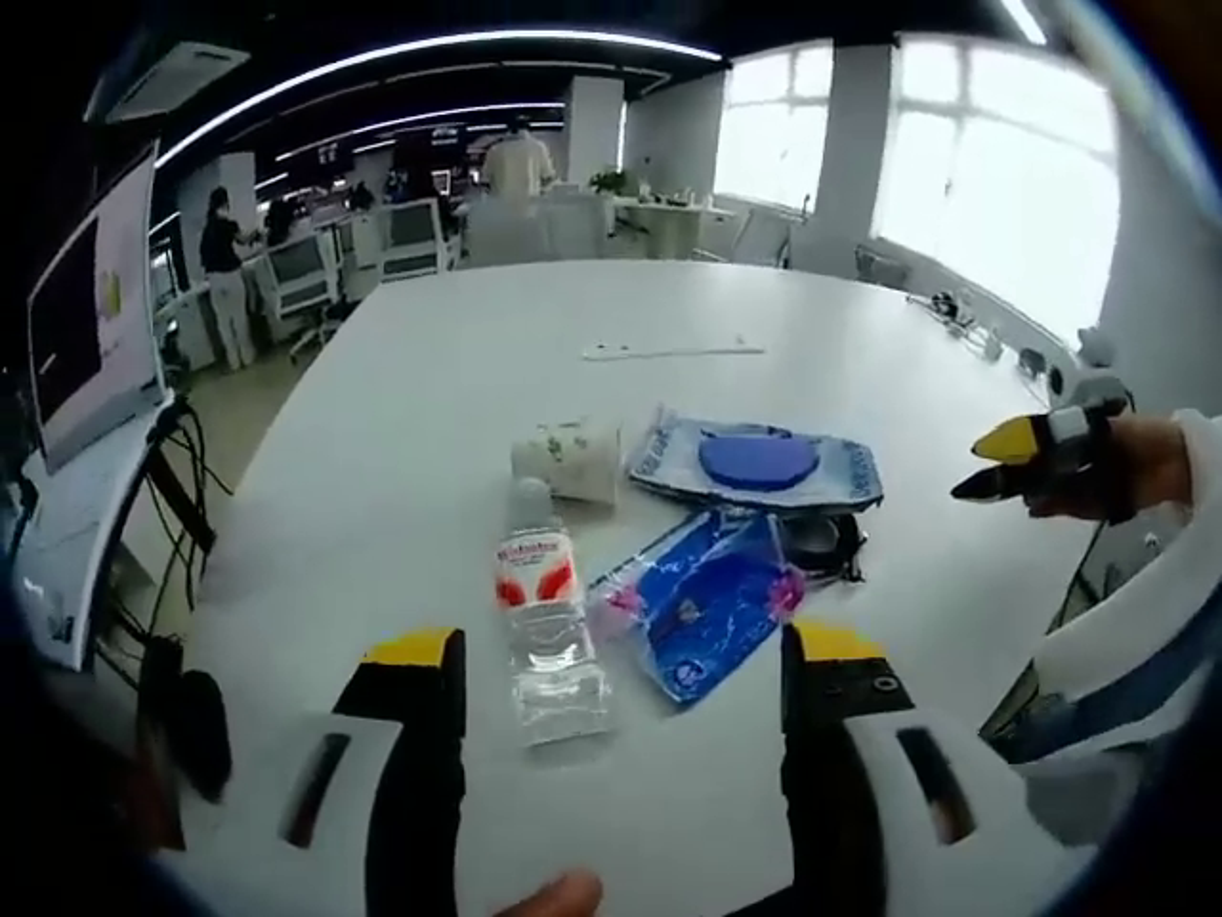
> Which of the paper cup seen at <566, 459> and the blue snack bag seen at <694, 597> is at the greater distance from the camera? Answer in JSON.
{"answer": "paper cup"}
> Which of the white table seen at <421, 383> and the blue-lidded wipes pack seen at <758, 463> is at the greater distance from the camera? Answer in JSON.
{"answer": "white table"}
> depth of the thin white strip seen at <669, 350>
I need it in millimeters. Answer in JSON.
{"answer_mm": 567}
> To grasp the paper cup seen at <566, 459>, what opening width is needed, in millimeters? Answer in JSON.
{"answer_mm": 57}
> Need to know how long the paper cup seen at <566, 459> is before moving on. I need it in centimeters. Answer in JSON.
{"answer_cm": 8.6}
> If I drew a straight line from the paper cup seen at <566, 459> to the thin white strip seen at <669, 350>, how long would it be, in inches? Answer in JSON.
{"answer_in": 12.9}
